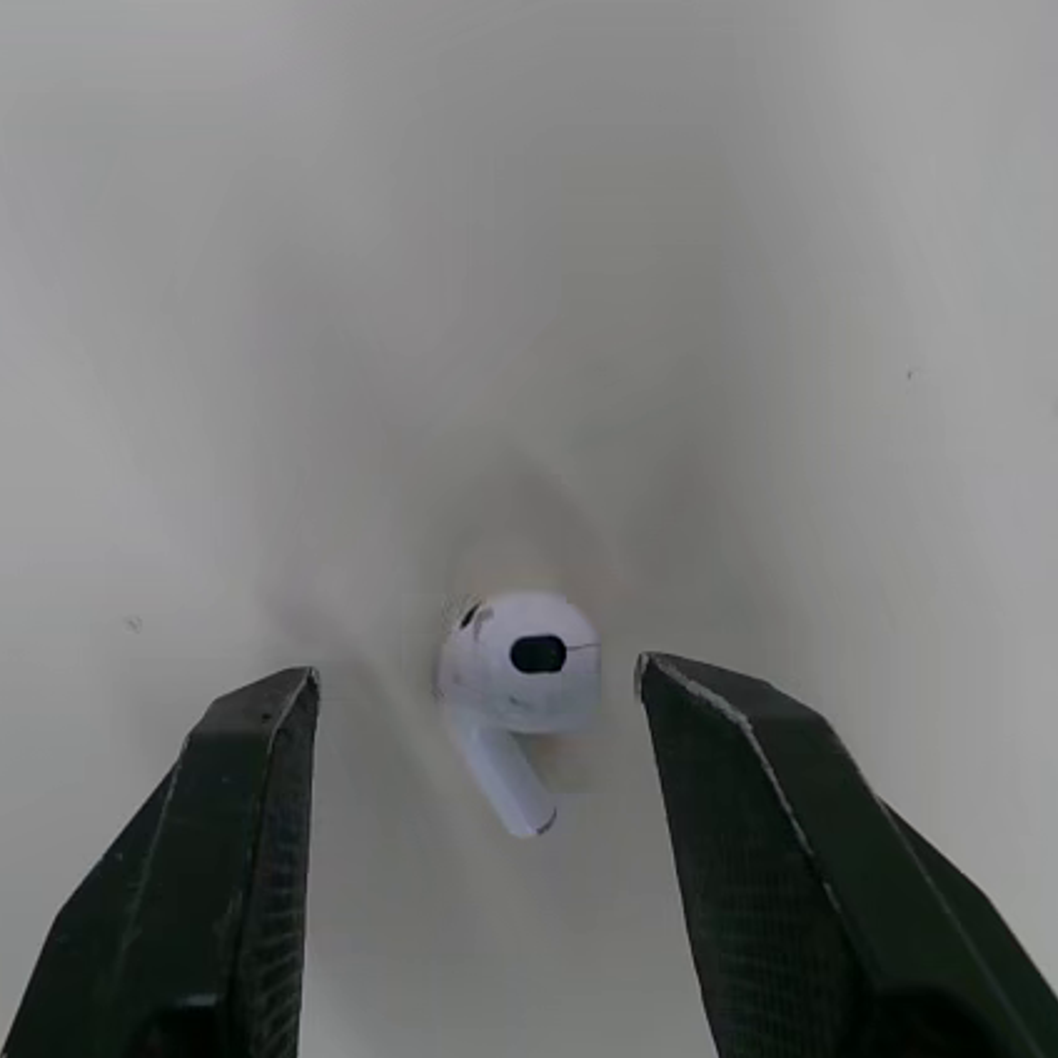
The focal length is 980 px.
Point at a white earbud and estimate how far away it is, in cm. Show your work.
Pixel: (520, 655)
Edges: (517, 592), (517, 834)
Size in pixels = 834 - 592 = 242 px
Actual size ≈ 2.7 cm
Depth = focal length * actual size / size in pixels = 980 * 2.7 / 242 = 10.9 cm
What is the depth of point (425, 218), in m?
0.100
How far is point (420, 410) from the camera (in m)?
0.105
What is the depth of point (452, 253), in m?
0.101
